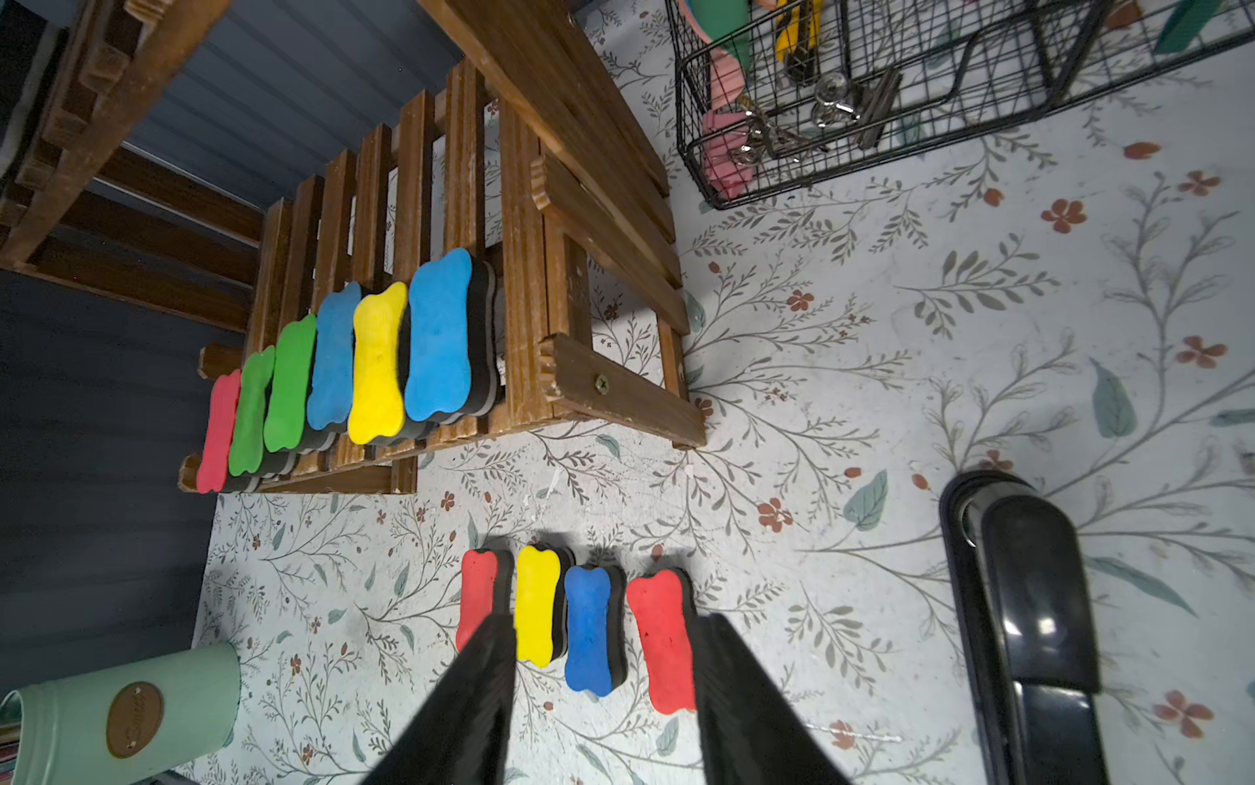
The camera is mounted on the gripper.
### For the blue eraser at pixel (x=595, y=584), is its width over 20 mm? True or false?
true

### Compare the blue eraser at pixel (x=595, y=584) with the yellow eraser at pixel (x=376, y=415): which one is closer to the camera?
the yellow eraser

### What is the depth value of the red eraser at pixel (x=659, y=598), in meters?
0.272 m

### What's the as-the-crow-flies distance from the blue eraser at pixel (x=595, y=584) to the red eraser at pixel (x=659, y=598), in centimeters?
4.6 cm

